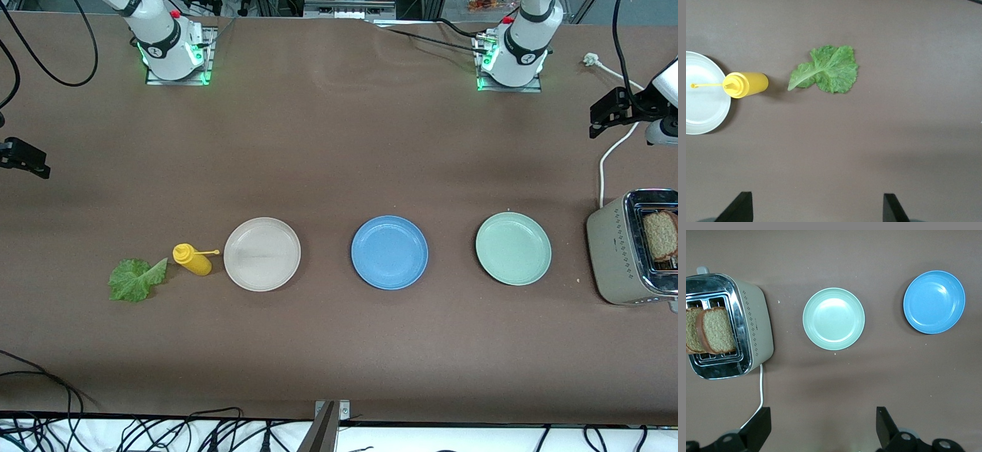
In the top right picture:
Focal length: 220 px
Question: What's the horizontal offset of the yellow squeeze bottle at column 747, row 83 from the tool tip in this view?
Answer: left 5.9 inches

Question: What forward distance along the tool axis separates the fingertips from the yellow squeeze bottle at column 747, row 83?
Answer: 10.4 inches

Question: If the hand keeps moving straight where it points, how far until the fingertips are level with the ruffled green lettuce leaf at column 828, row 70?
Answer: 14.6 inches

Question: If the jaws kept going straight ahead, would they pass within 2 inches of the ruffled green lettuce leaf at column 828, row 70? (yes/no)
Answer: no

